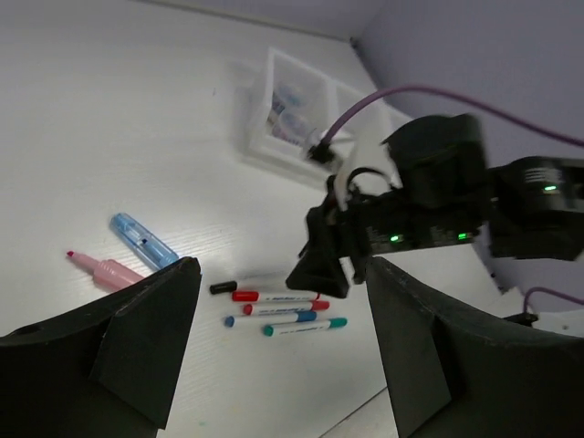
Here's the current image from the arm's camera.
For this image, is the spot at pixel column 348, row 132 less than 10 inches away from the camera? Answer yes or no.
Answer: No
Which one is deeper in the image, the spot at pixel column 162, row 50 or the spot at pixel column 36, row 157?
Answer: The spot at pixel column 162, row 50
Guess how far the spot at pixel column 128, row 284 is from the lens.
Answer: 14.3 inches
Could you estimate how far the spot at pixel column 456, row 272 is from the camera?
Answer: 26.4 inches
How far is the spot at pixel column 78, row 80 from where the picture was taken?
Answer: 17.9 inches
30 inches: is the spot at pixel column 94, row 60 farther than that from the camera? Answer yes or no.
Answer: No
